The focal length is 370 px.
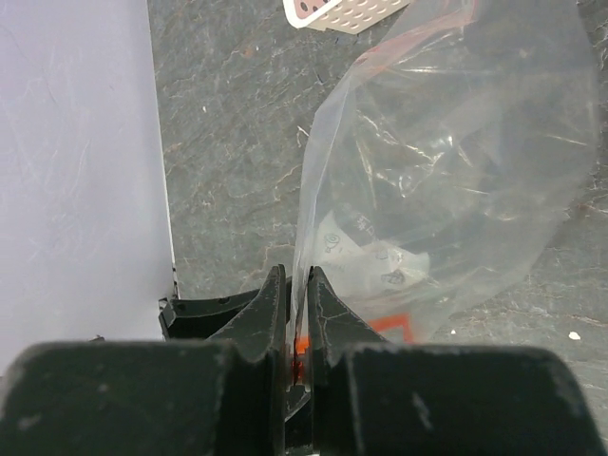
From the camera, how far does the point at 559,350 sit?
300 millimetres

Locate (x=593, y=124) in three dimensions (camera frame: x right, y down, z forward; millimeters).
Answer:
(206, -74, 261)

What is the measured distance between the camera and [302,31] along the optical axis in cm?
42.0

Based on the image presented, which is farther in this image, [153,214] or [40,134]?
[153,214]

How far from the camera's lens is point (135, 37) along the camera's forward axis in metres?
0.702

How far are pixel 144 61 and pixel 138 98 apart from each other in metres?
0.075

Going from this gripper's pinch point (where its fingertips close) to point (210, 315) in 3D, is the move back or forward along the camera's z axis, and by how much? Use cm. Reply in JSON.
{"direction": "forward", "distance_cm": 12.1}

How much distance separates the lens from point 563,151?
0.273 metres

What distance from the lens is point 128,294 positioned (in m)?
0.748

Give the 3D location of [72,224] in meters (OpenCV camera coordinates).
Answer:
(-0.414, -0.008, 0.658)

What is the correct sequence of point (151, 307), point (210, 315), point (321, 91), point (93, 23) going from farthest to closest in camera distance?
1. point (151, 307)
2. point (93, 23)
3. point (321, 91)
4. point (210, 315)

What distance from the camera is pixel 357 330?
84mm

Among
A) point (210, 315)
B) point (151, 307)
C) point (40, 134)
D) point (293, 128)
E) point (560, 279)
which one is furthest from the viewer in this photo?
point (151, 307)

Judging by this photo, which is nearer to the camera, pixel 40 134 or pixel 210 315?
pixel 210 315

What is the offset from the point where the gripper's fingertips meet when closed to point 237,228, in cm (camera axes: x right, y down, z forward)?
(-10.0, -1.8, 41.6)

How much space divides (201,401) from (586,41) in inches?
13.29

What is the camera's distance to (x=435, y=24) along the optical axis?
0.306 m

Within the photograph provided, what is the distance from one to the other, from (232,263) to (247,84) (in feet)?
0.884

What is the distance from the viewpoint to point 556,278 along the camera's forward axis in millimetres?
293

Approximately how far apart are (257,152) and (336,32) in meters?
0.182

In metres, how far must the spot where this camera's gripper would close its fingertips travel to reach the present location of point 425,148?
0.205

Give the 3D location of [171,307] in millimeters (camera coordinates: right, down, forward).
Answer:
(-96, 57, 268)

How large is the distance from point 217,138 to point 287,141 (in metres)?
0.151

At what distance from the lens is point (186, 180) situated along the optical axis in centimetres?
64.2

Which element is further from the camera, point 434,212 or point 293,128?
point 293,128

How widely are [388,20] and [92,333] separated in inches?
28.37

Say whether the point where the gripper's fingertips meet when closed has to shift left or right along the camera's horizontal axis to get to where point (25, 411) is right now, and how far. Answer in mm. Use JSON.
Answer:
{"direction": "left", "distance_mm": 21}
